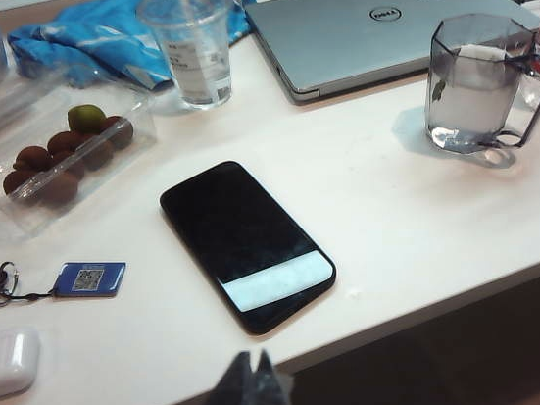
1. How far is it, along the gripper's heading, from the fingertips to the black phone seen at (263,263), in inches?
Approx. 8.2in.
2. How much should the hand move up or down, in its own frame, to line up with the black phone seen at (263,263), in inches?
5.3in down.
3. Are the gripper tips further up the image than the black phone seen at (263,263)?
No.
